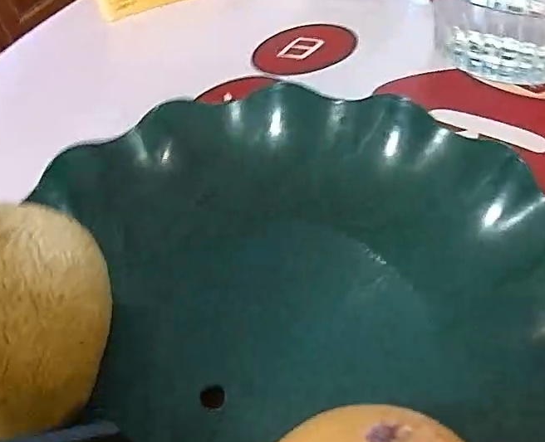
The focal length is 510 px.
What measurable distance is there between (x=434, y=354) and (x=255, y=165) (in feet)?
0.32

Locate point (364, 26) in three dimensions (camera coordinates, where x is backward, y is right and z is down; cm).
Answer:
(-29.4, 5.0, -12.3)

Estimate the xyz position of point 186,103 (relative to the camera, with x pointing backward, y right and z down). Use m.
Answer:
(-0.209, -0.036, -0.051)

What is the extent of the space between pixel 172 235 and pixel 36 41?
1.075 ft

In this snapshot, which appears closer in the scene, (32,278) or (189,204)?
(32,278)

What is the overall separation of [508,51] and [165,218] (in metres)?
0.18

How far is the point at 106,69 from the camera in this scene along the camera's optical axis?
31.7 centimetres

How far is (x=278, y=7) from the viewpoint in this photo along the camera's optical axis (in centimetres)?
33.1

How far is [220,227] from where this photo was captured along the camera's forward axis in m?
0.18

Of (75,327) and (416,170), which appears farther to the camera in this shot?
(416,170)

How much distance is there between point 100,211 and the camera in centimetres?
19.3

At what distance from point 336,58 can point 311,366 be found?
0.19 m

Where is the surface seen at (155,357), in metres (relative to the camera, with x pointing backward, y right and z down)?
(-0.152, -0.037, 0.041)

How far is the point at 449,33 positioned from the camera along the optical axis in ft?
0.81

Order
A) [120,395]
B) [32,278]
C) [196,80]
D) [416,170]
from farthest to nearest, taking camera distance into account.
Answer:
[196,80], [416,170], [120,395], [32,278]

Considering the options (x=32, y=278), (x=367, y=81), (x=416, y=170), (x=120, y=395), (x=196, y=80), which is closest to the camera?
(x=32, y=278)

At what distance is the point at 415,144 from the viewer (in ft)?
0.56

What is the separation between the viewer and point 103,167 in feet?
0.66

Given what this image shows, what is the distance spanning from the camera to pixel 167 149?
201mm

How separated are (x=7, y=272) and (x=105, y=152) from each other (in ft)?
0.30

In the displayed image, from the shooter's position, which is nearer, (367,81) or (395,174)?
(395,174)

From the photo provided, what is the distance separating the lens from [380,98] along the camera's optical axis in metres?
0.19

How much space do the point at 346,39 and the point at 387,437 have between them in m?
0.25
